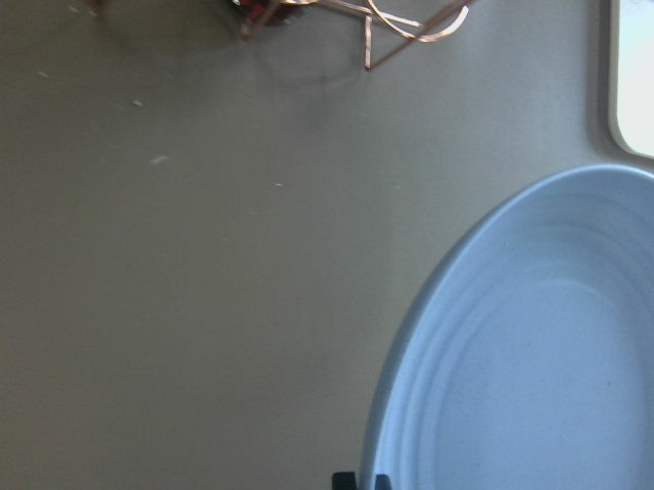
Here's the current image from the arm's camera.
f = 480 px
The spot at column 372, row 381 or the spot at column 63, row 337: which one is farther away from the camera?
The spot at column 372, row 381.
What's the straight distance from the spot at column 505, row 293 over to the spot at column 372, row 381 in cm?
16.2 centimeters.
Estimate the camera's range to the spot at column 505, row 293. Measure in cm.
20.2 centimeters.
I'd like to know how much farther the spot at column 458, row 199 is than the spot at column 315, row 217 from where the camera is. Measure in cm.
5.3 centimeters.
